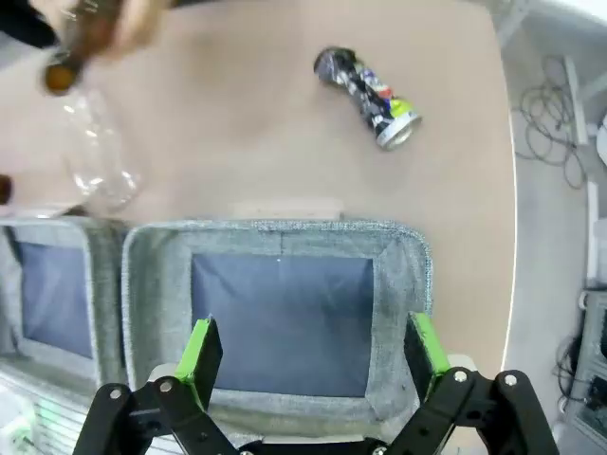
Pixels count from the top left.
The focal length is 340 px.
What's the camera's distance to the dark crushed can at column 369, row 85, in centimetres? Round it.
34 centimetres
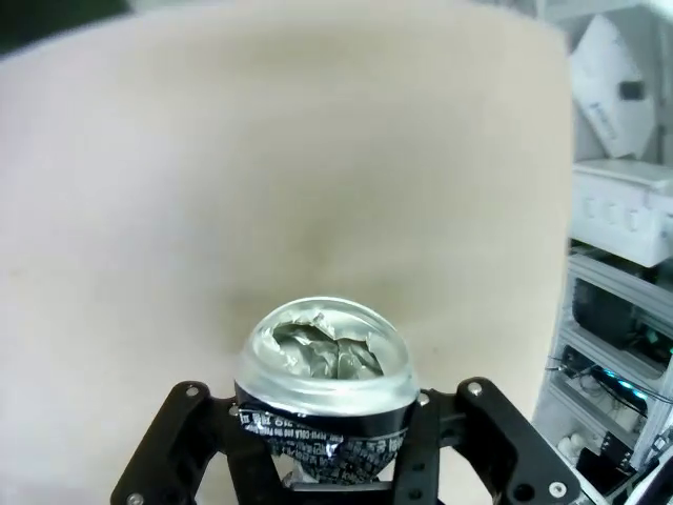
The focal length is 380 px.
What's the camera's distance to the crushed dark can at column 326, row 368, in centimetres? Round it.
12 centimetres
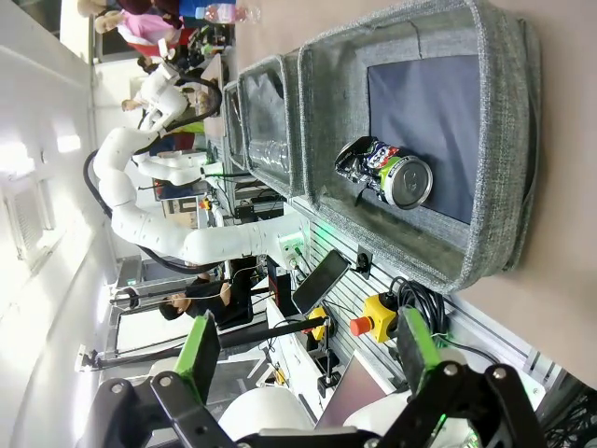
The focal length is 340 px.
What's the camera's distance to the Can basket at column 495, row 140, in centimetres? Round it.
18 centimetres
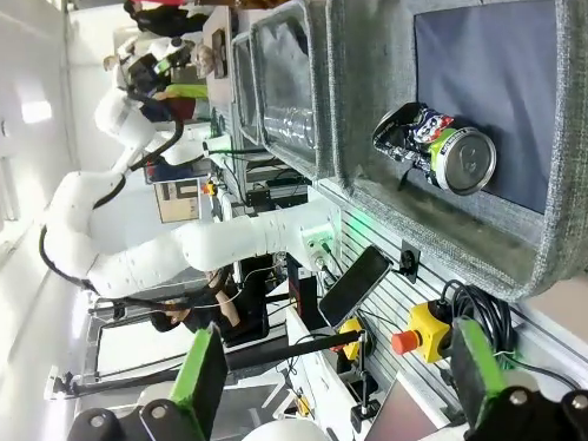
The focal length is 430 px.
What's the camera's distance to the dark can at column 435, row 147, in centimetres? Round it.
33 centimetres
